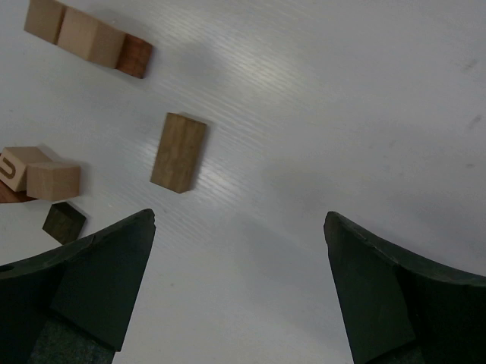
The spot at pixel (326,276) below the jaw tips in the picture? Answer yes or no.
Yes.
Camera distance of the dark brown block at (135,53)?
Roughly 23.6 centimeters.
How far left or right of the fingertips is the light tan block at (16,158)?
20.3 centimeters left.
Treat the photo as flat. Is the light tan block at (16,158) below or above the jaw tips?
Above.
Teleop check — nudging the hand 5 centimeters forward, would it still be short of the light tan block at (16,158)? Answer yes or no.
Yes.
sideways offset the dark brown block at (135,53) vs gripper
8.6 centimeters left.
